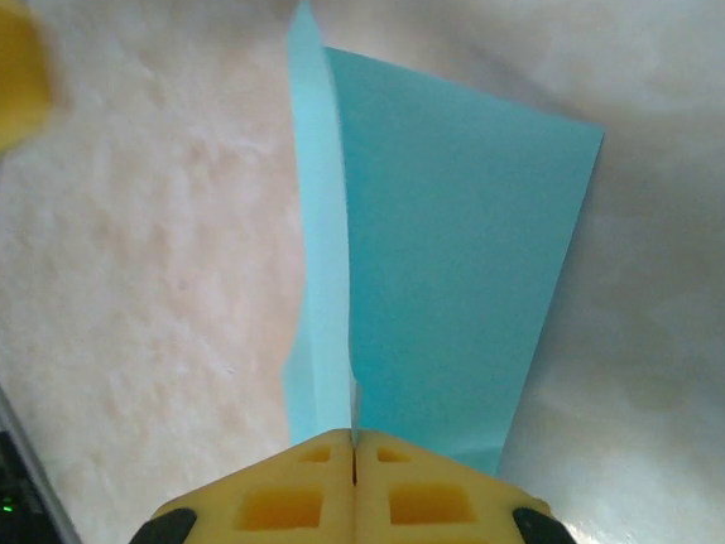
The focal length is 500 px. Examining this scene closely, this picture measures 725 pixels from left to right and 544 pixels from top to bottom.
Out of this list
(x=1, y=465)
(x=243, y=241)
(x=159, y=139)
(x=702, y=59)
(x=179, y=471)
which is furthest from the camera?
(x=1, y=465)

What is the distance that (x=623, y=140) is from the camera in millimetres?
123

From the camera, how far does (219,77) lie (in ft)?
0.787

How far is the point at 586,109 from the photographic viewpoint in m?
0.129

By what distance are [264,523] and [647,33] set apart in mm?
135

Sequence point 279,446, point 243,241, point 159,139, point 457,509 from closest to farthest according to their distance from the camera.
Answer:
point 457,509
point 279,446
point 243,241
point 159,139

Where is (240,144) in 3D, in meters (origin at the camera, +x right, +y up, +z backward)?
(-0.056, 0.058, -0.226)

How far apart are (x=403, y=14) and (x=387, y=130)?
0.196ft

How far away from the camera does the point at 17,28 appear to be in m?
0.088

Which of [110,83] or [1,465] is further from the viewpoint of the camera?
[1,465]

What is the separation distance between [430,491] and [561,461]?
7.4cm

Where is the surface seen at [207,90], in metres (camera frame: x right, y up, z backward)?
(-0.078, 0.091, -0.246)

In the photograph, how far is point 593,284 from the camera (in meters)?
0.126

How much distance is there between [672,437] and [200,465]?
0.198 m

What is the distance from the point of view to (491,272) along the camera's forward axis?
0.132m

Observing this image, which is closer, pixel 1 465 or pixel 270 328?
pixel 270 328

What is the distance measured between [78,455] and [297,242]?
0.813 feet

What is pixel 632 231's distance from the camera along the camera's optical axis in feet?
0.398

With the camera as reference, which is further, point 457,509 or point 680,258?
point 680,258

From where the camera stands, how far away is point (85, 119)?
1.145ft

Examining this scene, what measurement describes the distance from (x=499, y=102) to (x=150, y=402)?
233mm

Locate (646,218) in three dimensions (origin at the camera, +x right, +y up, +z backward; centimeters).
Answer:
(6.8, 1.3, -11.9)

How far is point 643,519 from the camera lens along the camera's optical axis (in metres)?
0.117
